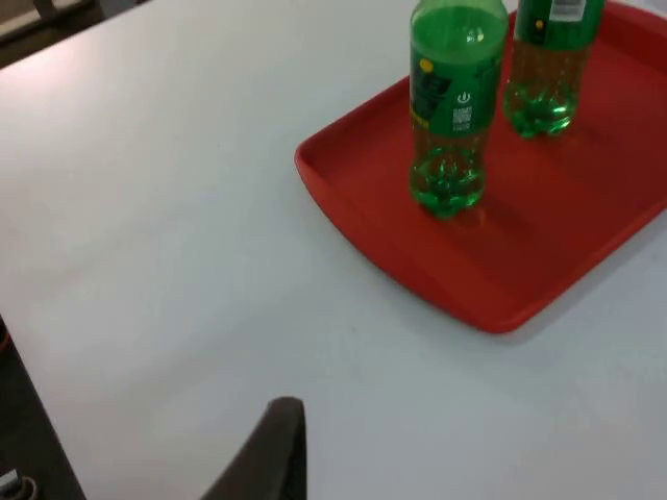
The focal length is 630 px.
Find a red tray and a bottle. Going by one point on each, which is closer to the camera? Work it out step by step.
Red tray: pixel (568, 197), depth ≈ 52.8 cm
Bottle: pixel (456, 35), depth ≈ 39.5 cm
Compare the depths: 39.5 < 52.8
Closer to the camera: bottle
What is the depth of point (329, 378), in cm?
45.9
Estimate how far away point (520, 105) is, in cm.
55.3
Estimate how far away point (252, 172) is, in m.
0.58
